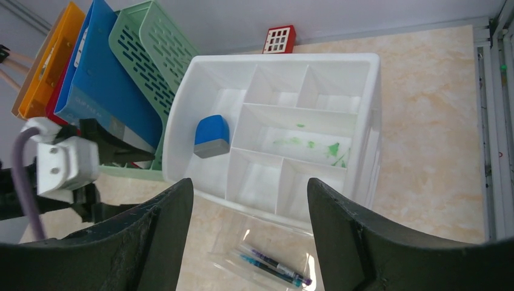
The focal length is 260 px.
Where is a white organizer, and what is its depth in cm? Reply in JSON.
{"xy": [290, 131], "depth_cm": 31.4}
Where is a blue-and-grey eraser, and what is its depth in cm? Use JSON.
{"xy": [211, 136], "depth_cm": 33.6}
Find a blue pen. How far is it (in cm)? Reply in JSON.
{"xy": [248, 259], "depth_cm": 48.1}
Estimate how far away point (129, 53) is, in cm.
49.2
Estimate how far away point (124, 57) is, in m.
0.481
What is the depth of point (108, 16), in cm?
45.8
